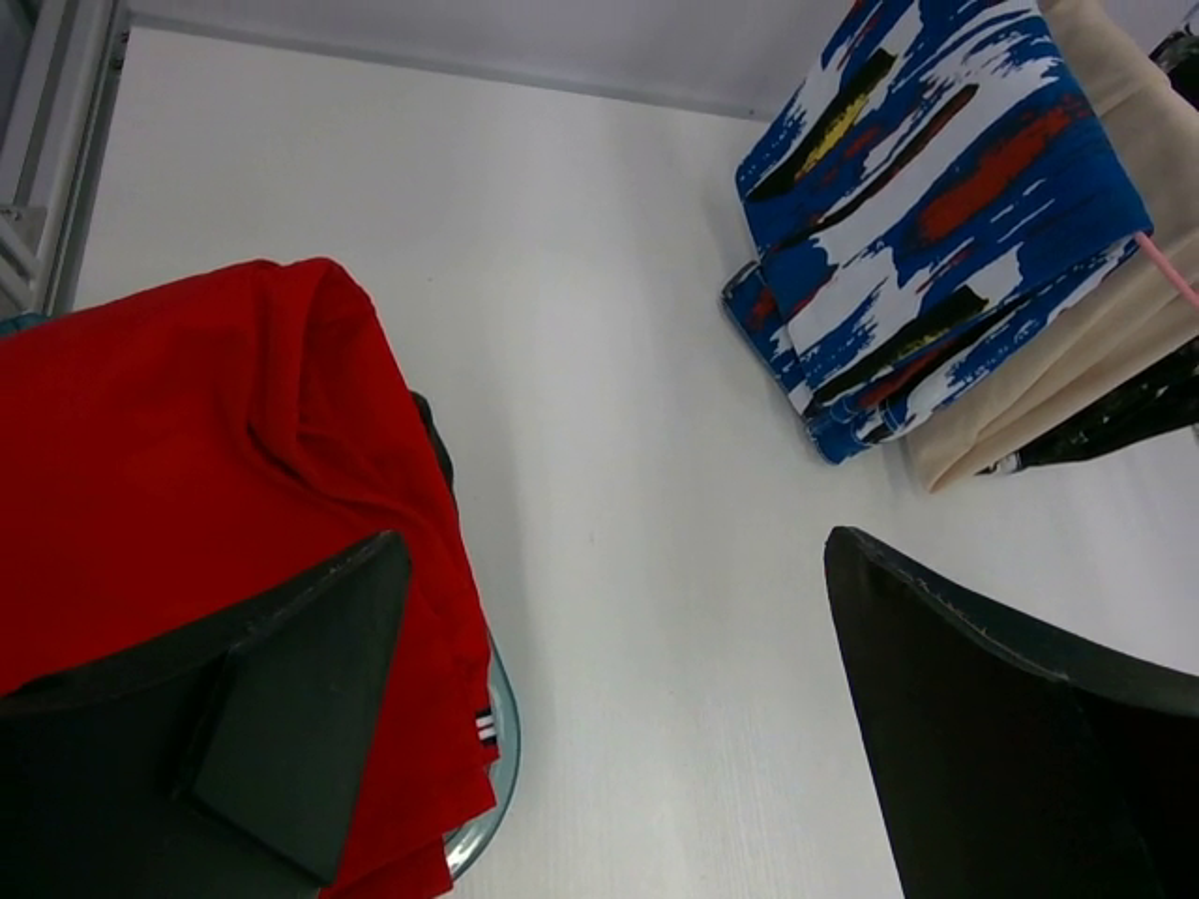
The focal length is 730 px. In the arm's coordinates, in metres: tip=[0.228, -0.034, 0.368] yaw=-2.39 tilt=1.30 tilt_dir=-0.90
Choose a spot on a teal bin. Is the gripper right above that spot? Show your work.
Teal bin: pixel (506, 738)
Going straight down, the gripper lands at: (487, 688)
Error right in the picture ~ 0.012 m
Error up in the picture ~ -0.025 m
Picture right, in the arm's axes = (cos(yaw), sin(yaw)) = (cos(-2.39), sin(-2.39)) = (-0.731, -0.683)
Picture up, in the arm's axes = (-sin(yaw), cos(yaw)) = (0.683, -0.731)
Move = error right * picture right + error up * picture up = 0.012 * (-0.731, -0.683) + (-0.025) * (0.683, -0.731) = (-0.026, 0.010) m
Target = tip + move = (0.228, -0.034) + (-0.026, 0.010) = (0.202, -0.024) m
Length of the move = sqrt((-0.026)**2 + 0.010**2) = 0.028 m
Lined up (within 0.02 m)? 0.028 >= 0.02, so no
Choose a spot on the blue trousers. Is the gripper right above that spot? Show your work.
Blue trousers: pixel (937, 208)
Going straight down, the gripper lands at: (487, 688)
Error right in the picture ~ 0.232 m
Error up in the picture ~ 0.263 m
Picture right, in the arm's axes = (cos(yaw), sin(yaw)) = (cos(-2.39), sin(-2.39)) = (-0.731, -0.683)
Picture up, in the arm's axes = (-sin(yaw), cos(yaw)) = (0.683, -0.731)
Move = error right * picture right + error up * picture up = 0.232 * (-0.731, -0.683) + 0.263 * (0.683, -0.731) = (0.010, -0.351) m
Target = tip + move = (0.228, -0.034) + (0.010, -0.351) = (0.238, -0.385) m
Length of the move = sqrt(0.010**2 + (-0.351)**2) = 0.351 m
Lined up (within 0.02 m)? 0.351 >= 0.02, so no
